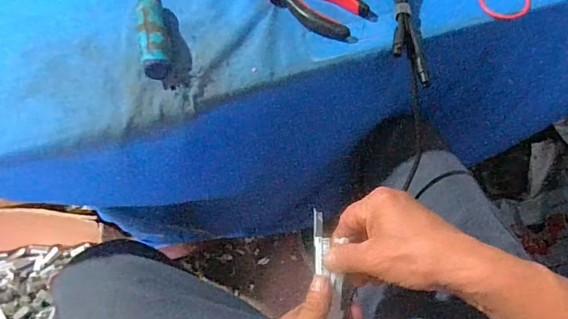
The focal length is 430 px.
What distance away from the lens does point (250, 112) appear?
589 mm

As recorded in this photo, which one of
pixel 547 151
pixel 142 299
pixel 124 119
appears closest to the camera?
pixel 124 119

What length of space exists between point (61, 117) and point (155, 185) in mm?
150

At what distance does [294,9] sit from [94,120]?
0.741 feet

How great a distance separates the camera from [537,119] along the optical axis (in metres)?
0.82

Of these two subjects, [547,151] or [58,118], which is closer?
[58,118]

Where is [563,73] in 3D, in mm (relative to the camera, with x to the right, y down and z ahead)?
(540, -167, 768)

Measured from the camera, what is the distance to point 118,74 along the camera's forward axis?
447 mm

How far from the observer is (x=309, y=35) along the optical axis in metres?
0.45

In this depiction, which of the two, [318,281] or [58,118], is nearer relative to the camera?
[318,281]

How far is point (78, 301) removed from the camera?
1.579 feet

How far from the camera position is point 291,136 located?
647 millimetres

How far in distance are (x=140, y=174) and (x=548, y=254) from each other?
2.828ft

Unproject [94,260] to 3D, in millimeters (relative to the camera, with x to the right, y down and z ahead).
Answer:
(-212, 114, 516)

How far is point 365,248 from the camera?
337 mm

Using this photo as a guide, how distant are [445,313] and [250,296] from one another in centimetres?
65.7

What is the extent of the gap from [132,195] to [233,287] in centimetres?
51.0

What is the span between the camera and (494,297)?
285 mm

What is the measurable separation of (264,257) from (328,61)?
2.176ft

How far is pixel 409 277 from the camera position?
30.4 cm

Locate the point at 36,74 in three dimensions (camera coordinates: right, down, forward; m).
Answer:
(-0.241, -0.084, 0.457)

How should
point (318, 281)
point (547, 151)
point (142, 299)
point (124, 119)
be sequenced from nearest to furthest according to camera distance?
point (318, 281), point (124, 119), point (142, 299), point (547, 151)
